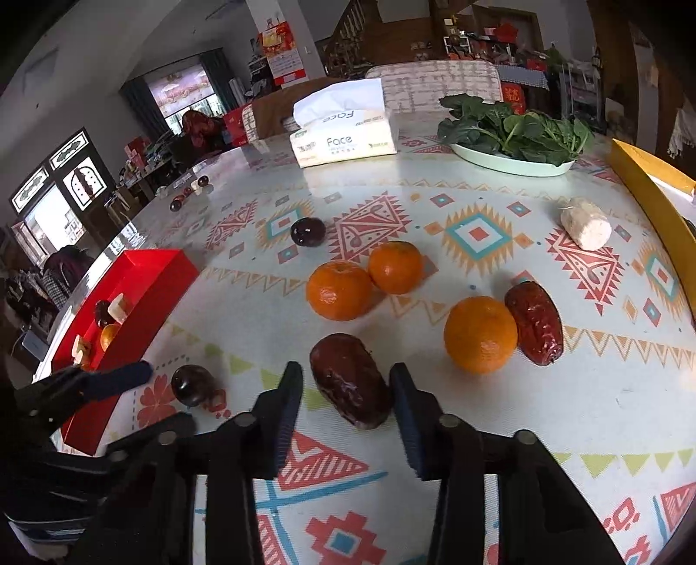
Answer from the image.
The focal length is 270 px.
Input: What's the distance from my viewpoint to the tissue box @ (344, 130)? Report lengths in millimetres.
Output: 294 millimetres
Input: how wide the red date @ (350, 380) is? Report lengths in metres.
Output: 0.027 metres
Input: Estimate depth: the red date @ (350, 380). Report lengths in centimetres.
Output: 10.7 centimetres
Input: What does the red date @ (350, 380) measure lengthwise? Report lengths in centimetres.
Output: 4.7 centimetres
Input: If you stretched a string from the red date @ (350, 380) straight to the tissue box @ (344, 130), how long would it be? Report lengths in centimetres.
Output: 31.4 centimetres
